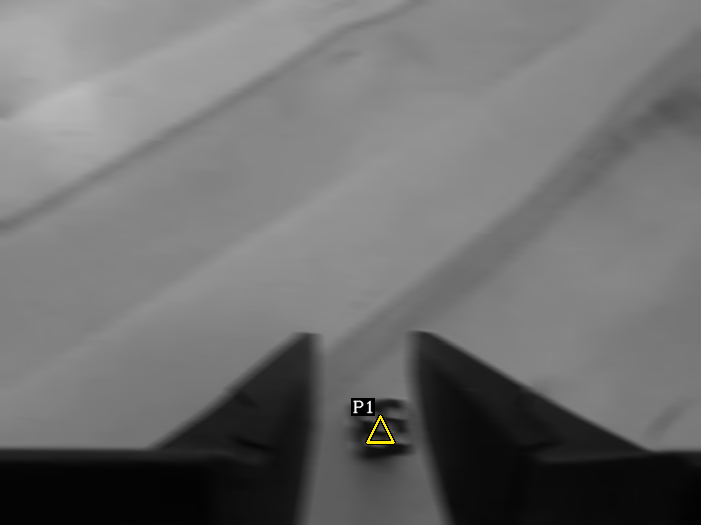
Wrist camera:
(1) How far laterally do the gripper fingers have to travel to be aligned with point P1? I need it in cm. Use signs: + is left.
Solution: -0.4
